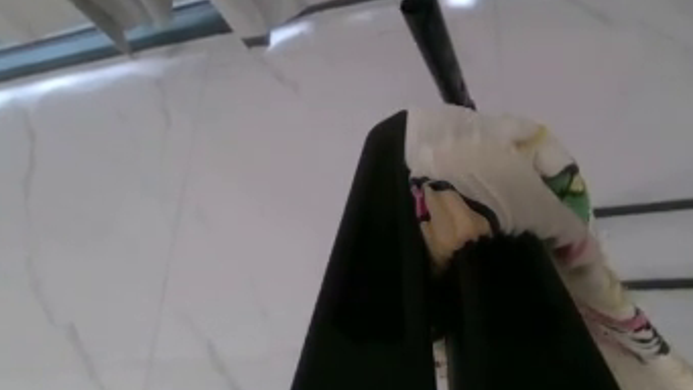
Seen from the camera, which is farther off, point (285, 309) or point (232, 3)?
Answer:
point (232, 3)
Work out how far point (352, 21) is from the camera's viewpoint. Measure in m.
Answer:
1.70
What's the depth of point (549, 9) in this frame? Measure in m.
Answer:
1.50
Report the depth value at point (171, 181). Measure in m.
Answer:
1.67
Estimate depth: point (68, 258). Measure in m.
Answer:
1.68
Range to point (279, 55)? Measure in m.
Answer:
1.73
